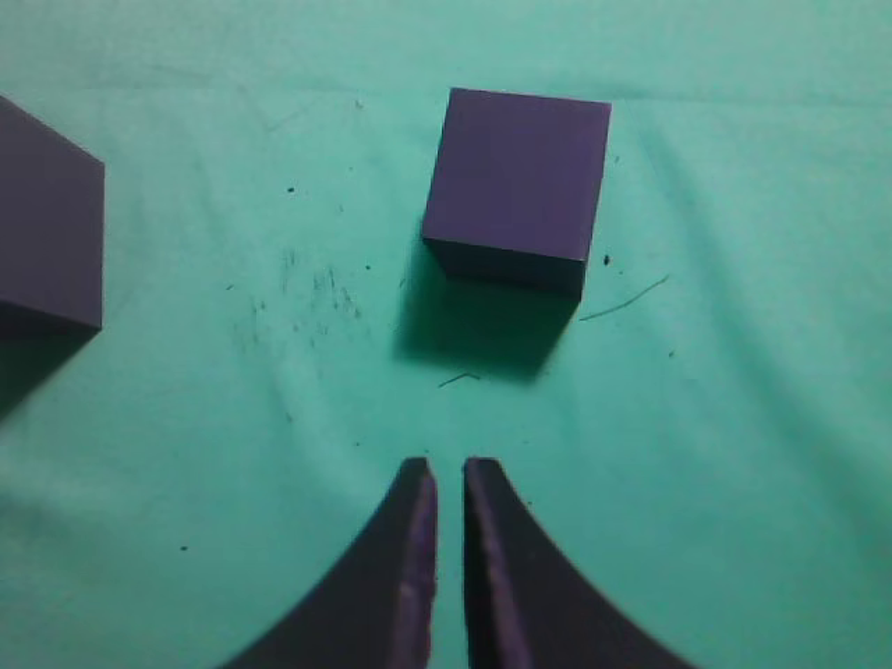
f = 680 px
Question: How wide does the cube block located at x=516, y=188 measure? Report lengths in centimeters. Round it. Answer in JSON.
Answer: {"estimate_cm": 6}

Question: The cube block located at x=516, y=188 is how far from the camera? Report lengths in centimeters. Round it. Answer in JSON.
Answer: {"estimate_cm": 23}

